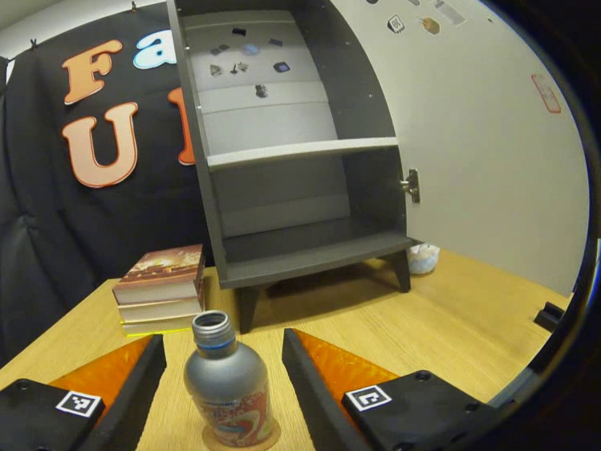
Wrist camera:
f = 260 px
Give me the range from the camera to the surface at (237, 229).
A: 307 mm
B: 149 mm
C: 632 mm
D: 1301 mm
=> C
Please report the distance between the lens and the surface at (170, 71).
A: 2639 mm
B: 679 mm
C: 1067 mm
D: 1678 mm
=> B
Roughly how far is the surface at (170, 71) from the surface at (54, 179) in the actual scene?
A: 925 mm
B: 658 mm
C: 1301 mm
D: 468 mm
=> B
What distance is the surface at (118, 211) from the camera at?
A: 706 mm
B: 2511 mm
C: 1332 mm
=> A
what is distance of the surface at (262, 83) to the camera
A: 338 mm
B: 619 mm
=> B
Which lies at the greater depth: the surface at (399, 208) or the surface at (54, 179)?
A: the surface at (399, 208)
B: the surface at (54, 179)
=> B
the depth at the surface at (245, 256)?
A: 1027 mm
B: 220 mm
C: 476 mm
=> C
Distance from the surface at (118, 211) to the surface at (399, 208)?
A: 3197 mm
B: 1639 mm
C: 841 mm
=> C
